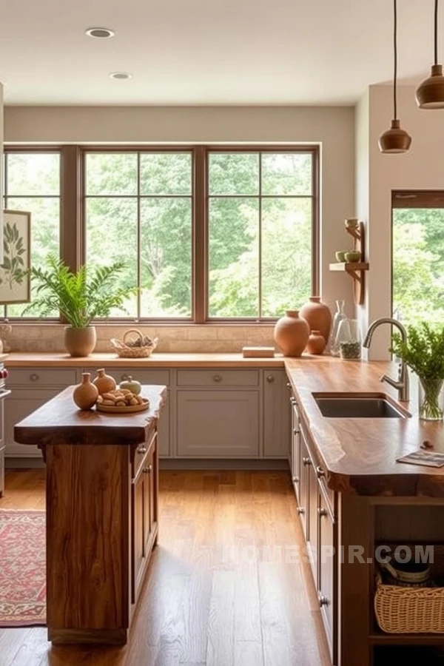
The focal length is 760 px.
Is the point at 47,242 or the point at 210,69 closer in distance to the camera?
the point at 210,69

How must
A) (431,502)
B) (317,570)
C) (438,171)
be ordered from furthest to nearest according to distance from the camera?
(438,171) → (317,570) → (431,502)

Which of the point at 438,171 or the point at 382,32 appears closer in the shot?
the point at 382,32

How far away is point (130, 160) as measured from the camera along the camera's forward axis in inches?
247

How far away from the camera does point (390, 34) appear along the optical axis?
4301 millimetres

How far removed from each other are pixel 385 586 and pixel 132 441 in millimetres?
1043

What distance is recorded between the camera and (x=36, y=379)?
5672 mm

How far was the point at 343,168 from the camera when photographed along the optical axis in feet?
19.9

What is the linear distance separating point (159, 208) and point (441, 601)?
14.6 ft

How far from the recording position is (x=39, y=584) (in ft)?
11.6

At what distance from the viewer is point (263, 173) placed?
6.26 meters

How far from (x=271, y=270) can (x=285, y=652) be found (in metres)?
3.80

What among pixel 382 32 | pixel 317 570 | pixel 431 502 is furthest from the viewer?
pixel 382 32

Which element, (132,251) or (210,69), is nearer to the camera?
(210,69)

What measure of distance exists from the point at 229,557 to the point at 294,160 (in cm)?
352

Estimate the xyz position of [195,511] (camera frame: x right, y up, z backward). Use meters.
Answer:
(-0.16, -1.10, -4.69)

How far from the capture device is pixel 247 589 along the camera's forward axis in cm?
350

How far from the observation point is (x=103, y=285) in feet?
20.0

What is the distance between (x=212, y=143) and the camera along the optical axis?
20.0ft

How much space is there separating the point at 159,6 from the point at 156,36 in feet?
1.56

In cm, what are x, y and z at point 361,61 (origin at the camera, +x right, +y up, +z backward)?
(88, 172, -485)

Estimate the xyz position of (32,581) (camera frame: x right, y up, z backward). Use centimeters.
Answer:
(-89, -116, -359)

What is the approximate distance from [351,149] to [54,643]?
442 centimetres
